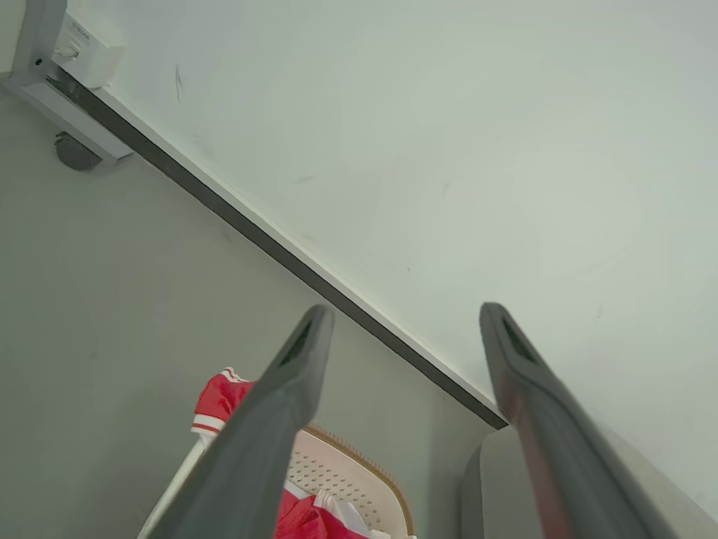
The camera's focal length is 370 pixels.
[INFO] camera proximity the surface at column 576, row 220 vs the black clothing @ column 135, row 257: no black clothing visible
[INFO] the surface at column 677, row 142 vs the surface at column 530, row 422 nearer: the surface at column 530, row 422
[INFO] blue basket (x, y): blue basket not visible
